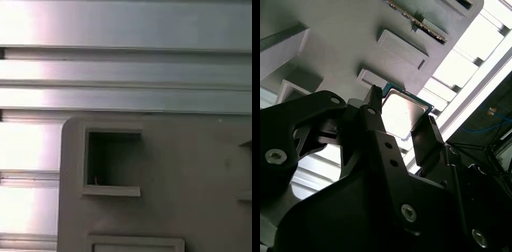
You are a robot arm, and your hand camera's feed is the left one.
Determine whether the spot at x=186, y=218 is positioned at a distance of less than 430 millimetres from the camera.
yep
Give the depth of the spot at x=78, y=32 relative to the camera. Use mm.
It's about 281 millimetres away.
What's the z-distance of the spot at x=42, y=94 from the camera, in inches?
Close to 10.8 inches.
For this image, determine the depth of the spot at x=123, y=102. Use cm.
It's about 27.5 centimetres away.
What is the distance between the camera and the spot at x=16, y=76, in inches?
The camera is 10.9 inches from the spot at x=16, y=76.
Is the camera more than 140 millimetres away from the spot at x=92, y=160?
yep
